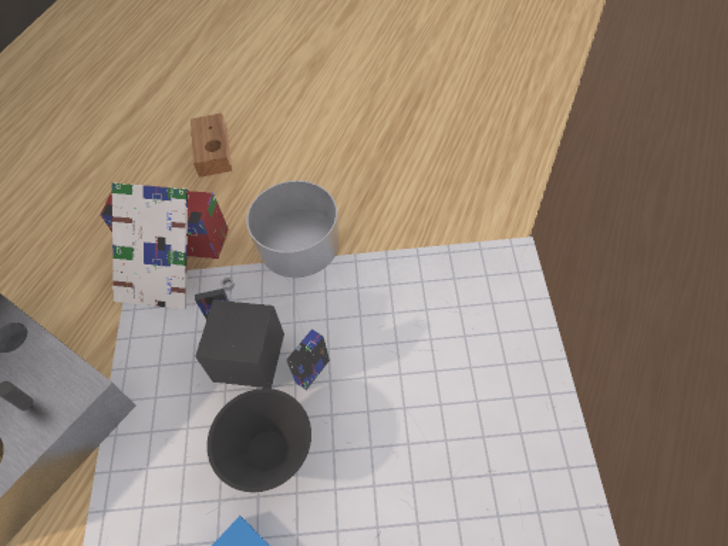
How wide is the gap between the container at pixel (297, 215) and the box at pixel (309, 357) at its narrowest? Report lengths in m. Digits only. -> 0.091
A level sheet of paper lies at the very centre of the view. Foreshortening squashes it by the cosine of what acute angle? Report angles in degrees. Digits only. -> 33
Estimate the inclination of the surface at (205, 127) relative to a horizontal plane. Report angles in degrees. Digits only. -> 0
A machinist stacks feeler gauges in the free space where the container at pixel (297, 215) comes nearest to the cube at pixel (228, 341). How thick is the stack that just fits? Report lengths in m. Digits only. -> 0.065
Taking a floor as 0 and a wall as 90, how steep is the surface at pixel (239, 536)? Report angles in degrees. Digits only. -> 0
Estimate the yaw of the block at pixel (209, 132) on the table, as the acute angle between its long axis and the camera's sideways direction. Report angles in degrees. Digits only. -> 78
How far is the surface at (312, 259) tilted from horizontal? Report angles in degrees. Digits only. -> 87
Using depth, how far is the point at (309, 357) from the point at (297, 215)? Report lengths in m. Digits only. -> 0.204
